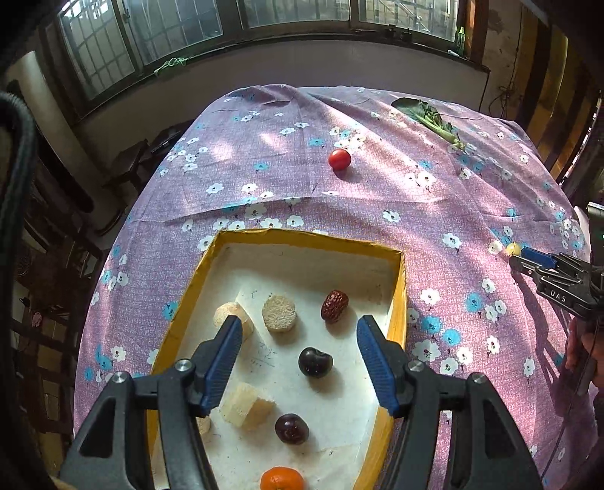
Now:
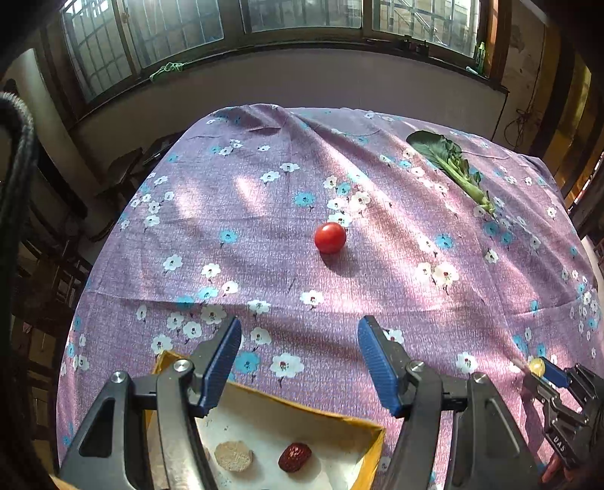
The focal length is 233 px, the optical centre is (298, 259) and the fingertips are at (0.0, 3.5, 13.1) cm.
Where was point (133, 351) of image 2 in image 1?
[178, 256]
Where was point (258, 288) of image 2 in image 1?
[289, 192]
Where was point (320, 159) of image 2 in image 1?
[325, 117]
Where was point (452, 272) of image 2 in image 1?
[431, 177]
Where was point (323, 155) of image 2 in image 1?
[327, 114]
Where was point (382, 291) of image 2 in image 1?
[381, 191]
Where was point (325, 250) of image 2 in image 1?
[337, 166]
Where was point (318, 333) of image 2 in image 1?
[339, 211]
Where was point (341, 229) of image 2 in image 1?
[347, 153]
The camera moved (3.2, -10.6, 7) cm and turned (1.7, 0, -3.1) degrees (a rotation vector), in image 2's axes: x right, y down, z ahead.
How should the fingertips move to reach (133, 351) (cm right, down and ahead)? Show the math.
Same point in image 1: (178, 256)
Lens distortion: too large to triangulate
Depth by eye ≈ 19.1 cm
Right of the camera ≈ -18.0 cm
Down from the camera ≈ 10.1 cm
Offset = (right, down, depth) − fingertips = (-18.0, 10.1, 19.1) − (0.0, 3.5, 13.1) = (-18.0, 6.6, 6.0) cm
Between the fingers? no
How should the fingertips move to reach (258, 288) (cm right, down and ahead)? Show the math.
Same point in image 1: (289, 192)
Lens distortion: small
Corrected for the turn = (289, 192) rotated by (-1.7, 0, 3.1) degrees = (292, 199)
Shift in y = 199 − 288 = -89 px
Pixels from centre = 199 − 259 = -60 px
Depth = (focal length × move down − pixels from centre × move ahead) / shift = (233 × (-10.6) − (-60) × 7) / (-89) = (-2469.8 − (-420)) / (-89) = -2049.8 / (-89) = 23.0 cm
Right of the camera = (x − centre x) × depth / focal length = (258 − 298) × 23.0 / 233 = -3.9 cm
Down from the camera = (y − centre y) × depth / focal length = (288 − 259) × 23.0 / 233 = 2.9 cm
Offset = (right, down, depth) − fingertips = (-3.9, 2.9, 23.0) − (0.0, 3.5, 13.1) = (-3.9, -0.6, 9.9) cm
Between the fingers? no
